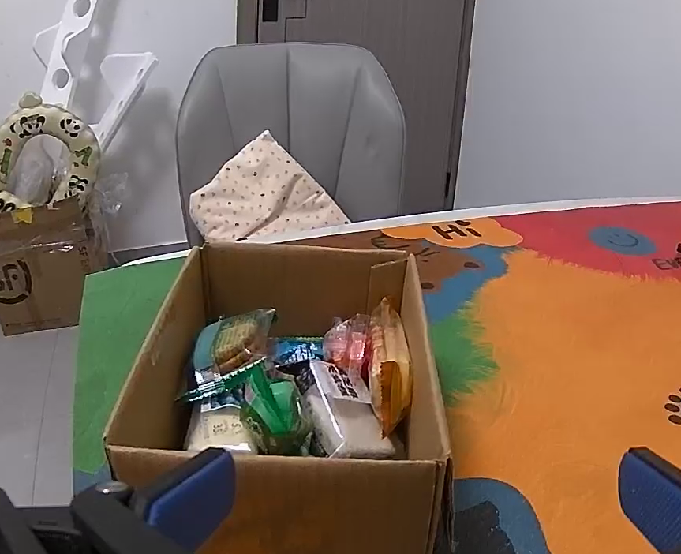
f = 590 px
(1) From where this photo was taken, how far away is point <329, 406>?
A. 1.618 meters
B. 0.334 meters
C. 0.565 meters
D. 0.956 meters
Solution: B.
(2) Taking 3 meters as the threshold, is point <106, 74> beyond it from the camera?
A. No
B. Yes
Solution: A.
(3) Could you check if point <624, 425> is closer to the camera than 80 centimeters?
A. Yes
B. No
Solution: A.
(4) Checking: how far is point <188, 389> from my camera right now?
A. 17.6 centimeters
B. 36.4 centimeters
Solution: B.
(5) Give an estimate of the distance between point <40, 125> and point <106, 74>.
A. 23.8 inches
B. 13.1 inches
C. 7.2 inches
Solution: B.
